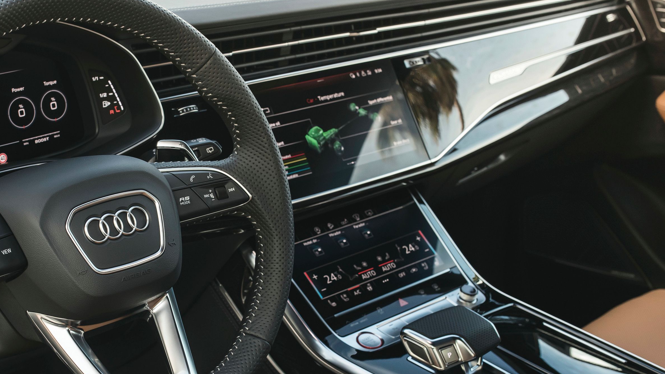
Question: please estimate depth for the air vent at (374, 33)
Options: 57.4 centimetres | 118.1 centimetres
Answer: 118.1 centimetres

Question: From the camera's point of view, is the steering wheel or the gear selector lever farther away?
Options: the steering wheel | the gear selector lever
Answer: the gear selector lever

